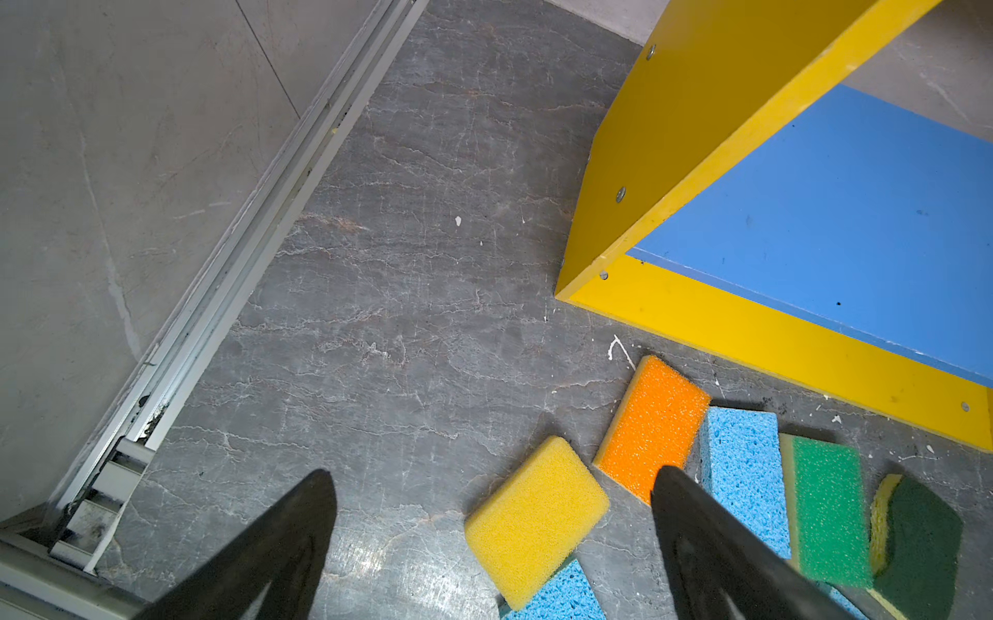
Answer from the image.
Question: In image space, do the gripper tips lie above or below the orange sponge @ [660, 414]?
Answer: In the camera image, the gripper tips are below the orange sponge @ [660, 414].

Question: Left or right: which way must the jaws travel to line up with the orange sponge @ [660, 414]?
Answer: I'm going with right.

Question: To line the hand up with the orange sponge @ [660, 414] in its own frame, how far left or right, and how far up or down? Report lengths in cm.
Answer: The gripper should go 16.0 centimeters right and 15.6 centimeters down.

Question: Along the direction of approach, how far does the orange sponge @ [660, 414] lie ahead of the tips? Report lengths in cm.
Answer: About 18.4 centimeters along the axis.

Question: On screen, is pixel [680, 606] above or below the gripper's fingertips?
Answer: Pixel [680, 606] appears below the gripper's fingertips in the 2D image.

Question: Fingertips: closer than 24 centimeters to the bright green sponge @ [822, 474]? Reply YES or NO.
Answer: NO.

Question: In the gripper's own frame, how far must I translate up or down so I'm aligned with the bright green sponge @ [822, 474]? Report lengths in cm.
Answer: The gripper should go 20.8 centimeters down.

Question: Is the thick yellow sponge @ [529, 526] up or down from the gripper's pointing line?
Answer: Move down.

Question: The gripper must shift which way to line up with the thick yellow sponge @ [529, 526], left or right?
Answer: Should be right.

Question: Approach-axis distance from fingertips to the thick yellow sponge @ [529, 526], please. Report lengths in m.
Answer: I'd say 0.116 meters.

